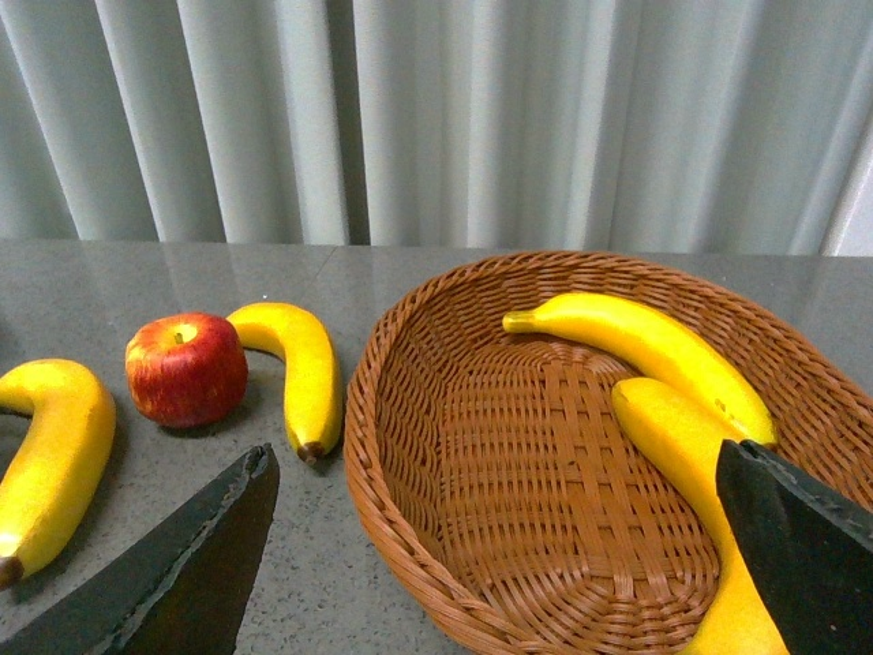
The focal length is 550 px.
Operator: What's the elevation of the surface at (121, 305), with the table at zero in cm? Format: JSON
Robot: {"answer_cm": 0.0}
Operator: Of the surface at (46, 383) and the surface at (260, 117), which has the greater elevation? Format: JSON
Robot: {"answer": "surface at (260, 117)"}
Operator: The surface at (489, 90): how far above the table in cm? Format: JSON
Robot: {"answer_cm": 16.8}
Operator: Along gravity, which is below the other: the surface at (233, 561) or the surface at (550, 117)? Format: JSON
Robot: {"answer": "surface at (550, 117)"}
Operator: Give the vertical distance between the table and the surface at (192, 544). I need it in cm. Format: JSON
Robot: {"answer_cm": 16.8}
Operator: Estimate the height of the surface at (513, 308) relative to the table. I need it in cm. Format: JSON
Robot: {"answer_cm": 3.5}
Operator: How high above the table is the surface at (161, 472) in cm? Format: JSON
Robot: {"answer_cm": 0.0}
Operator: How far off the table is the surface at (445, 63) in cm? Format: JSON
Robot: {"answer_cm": 19.1}
